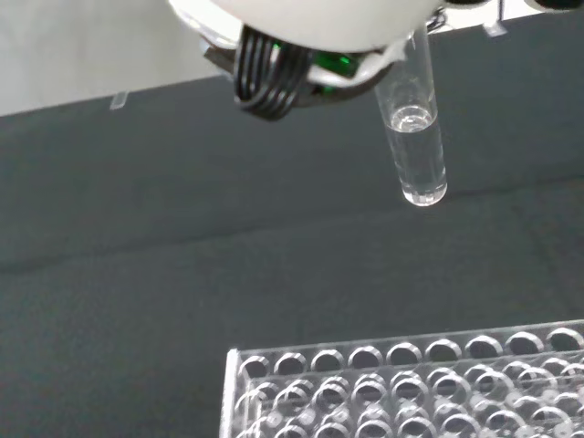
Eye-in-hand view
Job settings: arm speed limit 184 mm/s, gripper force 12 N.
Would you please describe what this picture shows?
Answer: A clear tube partly filled with liquid is held above a dark surface, with a transparent rack full of round holes at the lower right.
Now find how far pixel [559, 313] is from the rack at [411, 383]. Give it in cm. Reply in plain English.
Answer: Looks like 13.0 cm.
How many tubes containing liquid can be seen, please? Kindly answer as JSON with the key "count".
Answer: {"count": 1}
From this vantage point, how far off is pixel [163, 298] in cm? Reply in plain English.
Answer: Close to 50.5 cm.
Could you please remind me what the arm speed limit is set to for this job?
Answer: 184 mm/s
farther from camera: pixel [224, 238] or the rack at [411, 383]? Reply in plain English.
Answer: Pixel [224, 238] is the more distant one.
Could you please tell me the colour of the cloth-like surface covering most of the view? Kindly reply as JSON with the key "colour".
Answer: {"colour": "dark grey"}
